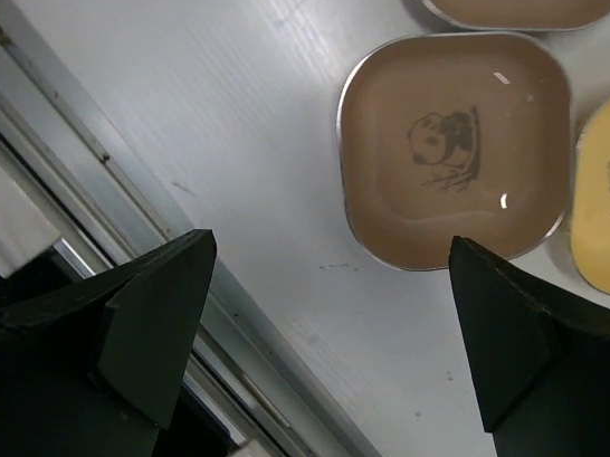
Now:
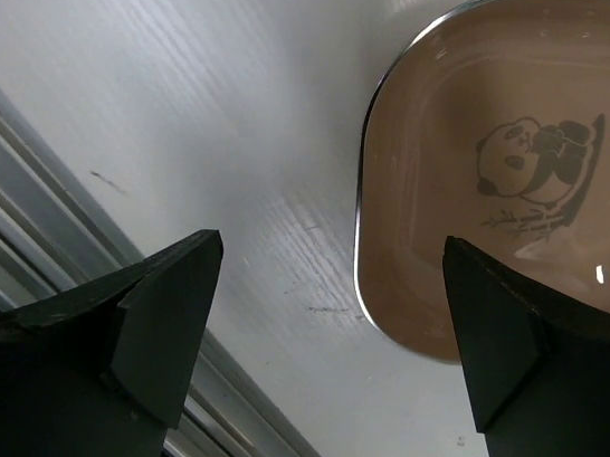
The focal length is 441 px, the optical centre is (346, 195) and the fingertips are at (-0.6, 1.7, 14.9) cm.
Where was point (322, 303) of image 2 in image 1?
[329, 261]
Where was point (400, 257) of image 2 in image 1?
[375, 207]
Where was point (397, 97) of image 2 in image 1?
[355, 110]
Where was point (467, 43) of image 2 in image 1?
[384, 72]
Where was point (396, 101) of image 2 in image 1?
[355, 112]
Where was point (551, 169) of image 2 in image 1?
[454, 143]
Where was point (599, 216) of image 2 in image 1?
[492, 169]
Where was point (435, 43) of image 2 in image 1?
[368, 75]
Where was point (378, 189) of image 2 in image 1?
[354, 167]
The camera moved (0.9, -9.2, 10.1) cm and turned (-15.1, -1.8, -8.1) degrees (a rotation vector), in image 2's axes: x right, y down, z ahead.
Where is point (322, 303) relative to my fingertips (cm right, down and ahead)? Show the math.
In image 1: (329, 261)
Lens distortion: small
With the camera's turn undone = (329, 261) rotated by (15.1, 1.8, 8.1) degrees = (342, 142)
Parallax in y = 142 - 303 = -161 px
Pixels from centre = 142 - 195 = -53 px
Depth = (focal length · move down - pixels from centre · move ahead) / parallax = (441 · (-9.2) - (-53) · 10.1) / (-161) = (-4057.2 - (-535.3)) / (-161) = -3521.9 / (-161) = 21.9 cm
Right of the camera = (x - centre x) · depth / focal length = (322 - 346) · 21.9 / 441 = -1.2 cm
Down from the camera = (y - centre y) · depth / focal length = (303 - 195) · 21.9 / 441 = 5.4 cm
Offset = (right, down, depth) - fingertips = (-1.2, 5.4, 21.9) - (-0.6, 1.7, 14.9) = (-0.6, 3.7, 7.0) cm
Is that point where the fingertips would close? no
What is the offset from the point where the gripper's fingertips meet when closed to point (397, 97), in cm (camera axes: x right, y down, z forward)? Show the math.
In image 1: (355, 110)
Lens distortion: small
With the camera's turn undone = (355, 110) rotated by (15.1, 1.8, 8.1) degrees = (392, -17)
Parallax in y = -17 - 97 = -114 px
Pixels from centre = -17 - 195 = -212 px
Depth = (focal length · move down - pixels from centre · move ahead) / parallax = (441 · (-9.2) - (-212) · 10.1) / (-114) = (-4057.2 - (-2141.2)) / (-114) = -1916 / (-114) = 16.8 cm
Right of the camera = (x - centre x) · depth / focal length = (397 - 346) · 16.8 / 441 = 1.9 cm
Down from the camera = (y - centre y) · depth / focal length = (97 - 195) · 16.8 / 441 = -3.7 cm
Offset = (right, down, depth) - fingertips = (1.9, -3.7, 16.8) - (-0.6, 1.7, 14.9) = (2.5, -5.4, 1.9) cm
Is that point where the fingertips would close? no
